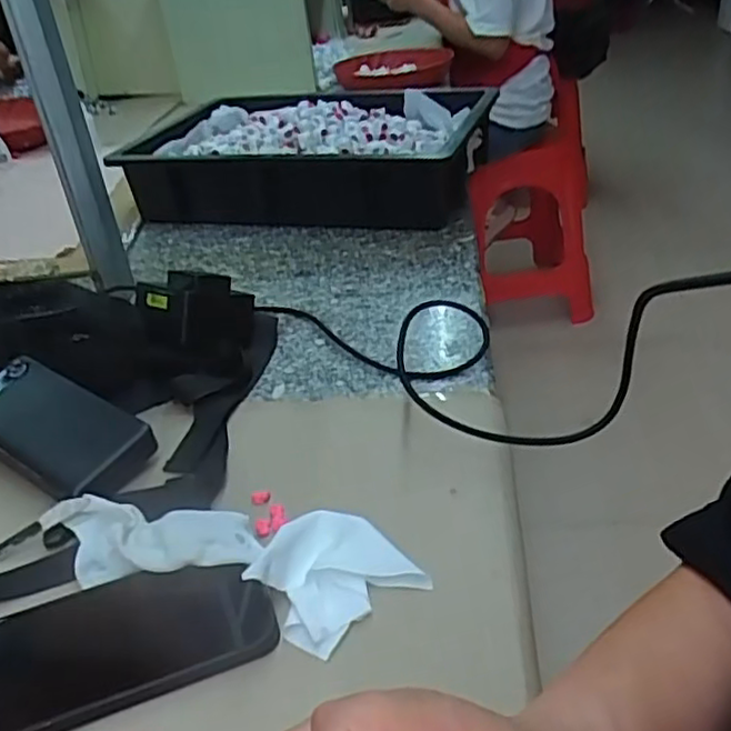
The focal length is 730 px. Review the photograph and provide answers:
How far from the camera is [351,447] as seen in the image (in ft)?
1.660

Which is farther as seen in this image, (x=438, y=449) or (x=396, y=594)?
(x=438, y=449)

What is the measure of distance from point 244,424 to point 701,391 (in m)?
1.216

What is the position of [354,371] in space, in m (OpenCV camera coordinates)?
(-0.009, 0.005, 0.593)

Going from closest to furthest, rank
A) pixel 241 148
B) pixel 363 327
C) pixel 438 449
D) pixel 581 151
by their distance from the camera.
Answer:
1. pixel 438 449
2. pixel 363 327
3. pixel 241 148
4. pixel 581 151

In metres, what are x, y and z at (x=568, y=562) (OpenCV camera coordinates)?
(0.372, 0.362, 1.334)

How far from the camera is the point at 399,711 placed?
0.231 meters

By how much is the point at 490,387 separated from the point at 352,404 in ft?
0.348

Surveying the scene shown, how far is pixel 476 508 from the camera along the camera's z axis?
1.471ft

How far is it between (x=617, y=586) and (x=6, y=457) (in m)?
1.132

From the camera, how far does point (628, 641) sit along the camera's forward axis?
331 mm

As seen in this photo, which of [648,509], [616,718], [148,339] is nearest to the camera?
[616,718]

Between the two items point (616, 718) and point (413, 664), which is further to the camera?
point (413, 664)

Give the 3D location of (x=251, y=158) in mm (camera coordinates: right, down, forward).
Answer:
(-138, -252, 881)

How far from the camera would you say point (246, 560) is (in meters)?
0.416

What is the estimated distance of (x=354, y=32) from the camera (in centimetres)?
216.4

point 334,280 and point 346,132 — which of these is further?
point 346,132

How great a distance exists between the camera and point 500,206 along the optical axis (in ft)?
6.884

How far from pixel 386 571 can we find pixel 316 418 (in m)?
0.168

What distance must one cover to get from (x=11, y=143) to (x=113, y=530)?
1203mm

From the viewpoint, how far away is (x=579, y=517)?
4.396ft

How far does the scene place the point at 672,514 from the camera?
4.531ft

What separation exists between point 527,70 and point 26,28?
4.672ft
